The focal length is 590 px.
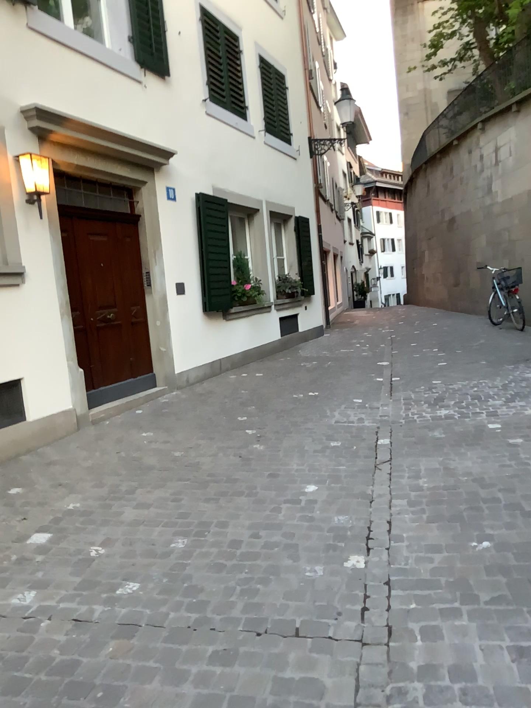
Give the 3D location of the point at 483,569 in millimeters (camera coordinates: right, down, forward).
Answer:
(929, 945, 2484)

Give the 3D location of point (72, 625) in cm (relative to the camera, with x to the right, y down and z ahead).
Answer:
(-76, 110, 231)

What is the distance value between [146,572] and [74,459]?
6.30ft

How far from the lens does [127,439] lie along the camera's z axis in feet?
15.8

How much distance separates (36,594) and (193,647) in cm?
85

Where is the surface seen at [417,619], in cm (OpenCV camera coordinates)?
(58, 103, 220)

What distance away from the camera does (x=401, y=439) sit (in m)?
4.41

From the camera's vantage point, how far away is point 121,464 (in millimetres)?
4207

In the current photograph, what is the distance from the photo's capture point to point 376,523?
3.07m

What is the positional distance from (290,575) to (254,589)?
0.19 meters

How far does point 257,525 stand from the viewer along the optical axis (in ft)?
10.3

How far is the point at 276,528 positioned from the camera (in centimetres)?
308

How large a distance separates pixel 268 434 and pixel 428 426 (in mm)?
1285

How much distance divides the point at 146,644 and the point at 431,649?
102 cm

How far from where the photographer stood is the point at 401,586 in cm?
244

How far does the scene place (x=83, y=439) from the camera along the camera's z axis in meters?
4.91

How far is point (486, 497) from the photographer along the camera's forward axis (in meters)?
3.19
